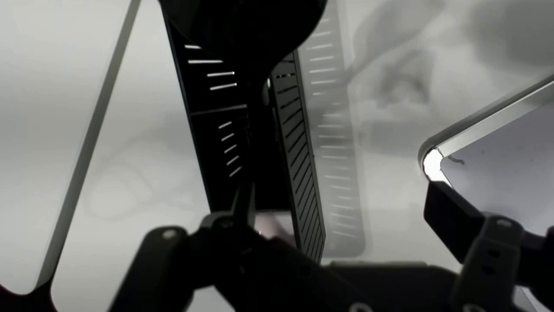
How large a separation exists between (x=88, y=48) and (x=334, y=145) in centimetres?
29.1

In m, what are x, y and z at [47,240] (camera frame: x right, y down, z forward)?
(-0.334, 0.119, 0.458)

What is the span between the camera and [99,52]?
0.351 meters

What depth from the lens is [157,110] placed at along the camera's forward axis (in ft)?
1.148

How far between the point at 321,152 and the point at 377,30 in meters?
0.121

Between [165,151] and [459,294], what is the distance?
33.7 centimetres

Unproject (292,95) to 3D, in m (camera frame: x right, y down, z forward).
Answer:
(0.011, -0.049, 0.251)

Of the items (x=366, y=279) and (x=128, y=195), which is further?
(x=128, y=195)

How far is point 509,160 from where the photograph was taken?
10.38 inches

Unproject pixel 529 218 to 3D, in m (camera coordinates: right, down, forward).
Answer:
(0.212, 0.052, 0.270)

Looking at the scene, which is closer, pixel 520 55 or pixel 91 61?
pixel 520 55

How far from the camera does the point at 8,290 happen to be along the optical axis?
51.7 centimetres

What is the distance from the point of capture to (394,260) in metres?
0.320

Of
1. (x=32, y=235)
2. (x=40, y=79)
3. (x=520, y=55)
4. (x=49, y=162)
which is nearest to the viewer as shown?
(x=520, y=55)

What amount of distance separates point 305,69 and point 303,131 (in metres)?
0.062

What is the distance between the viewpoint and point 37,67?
381mm

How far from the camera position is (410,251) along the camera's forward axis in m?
0.312

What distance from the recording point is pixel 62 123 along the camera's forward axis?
39.3 centimetres

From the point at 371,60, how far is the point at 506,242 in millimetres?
213

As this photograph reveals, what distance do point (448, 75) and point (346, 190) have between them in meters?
0.136

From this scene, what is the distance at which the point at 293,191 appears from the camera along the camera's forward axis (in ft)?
0.724

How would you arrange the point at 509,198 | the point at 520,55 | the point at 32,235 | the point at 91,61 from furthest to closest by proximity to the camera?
the point at 32,235, the point at 91,61, the point at 509,198, the point at 520,55

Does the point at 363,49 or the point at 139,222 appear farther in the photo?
the point at 139,222
